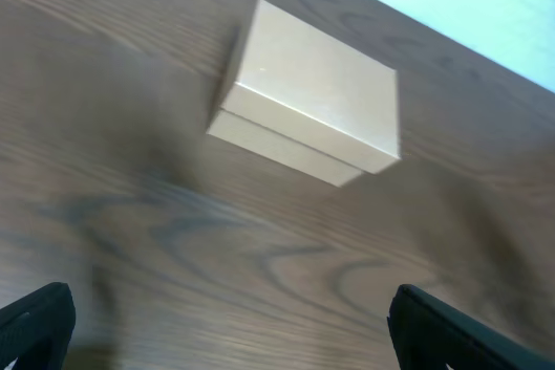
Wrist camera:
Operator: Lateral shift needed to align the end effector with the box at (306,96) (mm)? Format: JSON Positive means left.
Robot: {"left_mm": -79}
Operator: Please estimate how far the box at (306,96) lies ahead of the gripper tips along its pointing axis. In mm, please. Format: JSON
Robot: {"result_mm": 277}
